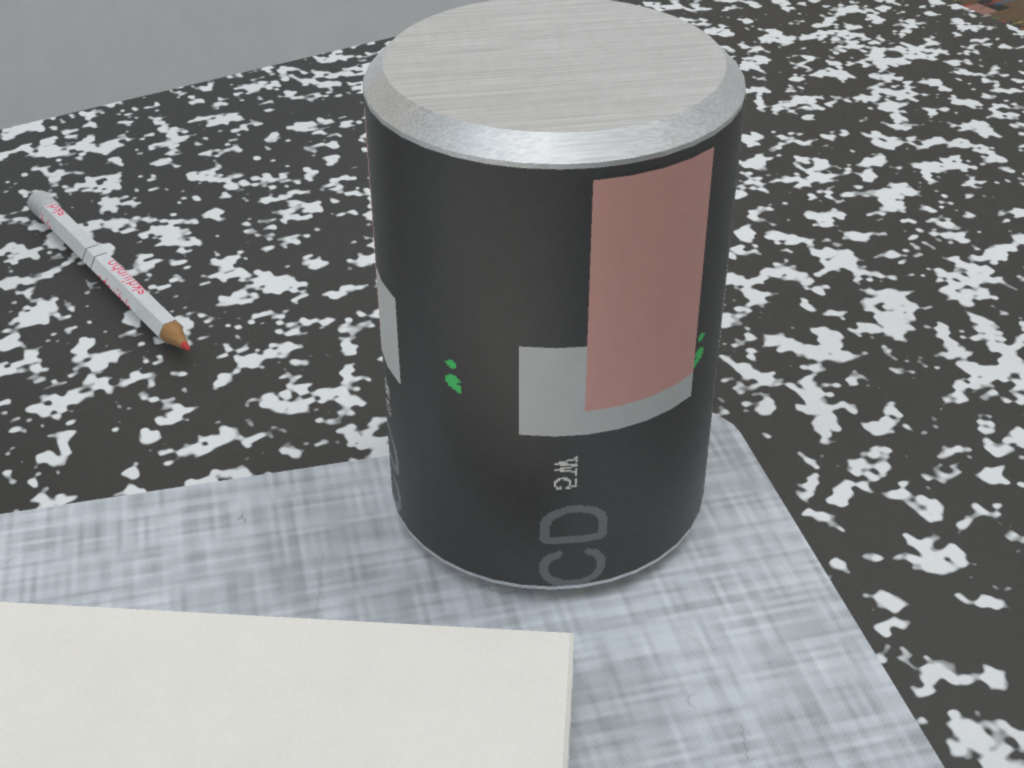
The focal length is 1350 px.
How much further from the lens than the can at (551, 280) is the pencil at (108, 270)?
15.2 centimetres
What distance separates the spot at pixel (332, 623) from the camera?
26.2 centimetres
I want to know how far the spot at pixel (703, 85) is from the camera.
24.9 centimetres
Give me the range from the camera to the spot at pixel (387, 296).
27.3 centimetres
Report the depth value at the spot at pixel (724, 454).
33.6 centimetres
